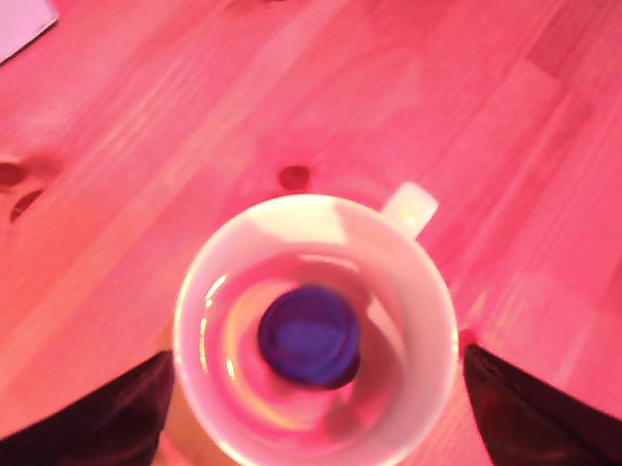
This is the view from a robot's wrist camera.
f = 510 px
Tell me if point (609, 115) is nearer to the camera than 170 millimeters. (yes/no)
no
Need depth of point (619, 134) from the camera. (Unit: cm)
27.1 centimeters
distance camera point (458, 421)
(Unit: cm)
21.8 centimeters
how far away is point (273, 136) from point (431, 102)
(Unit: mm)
83 millimeters
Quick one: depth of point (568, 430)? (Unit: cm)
8.4 centimeters
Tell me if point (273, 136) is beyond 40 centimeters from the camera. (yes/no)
no
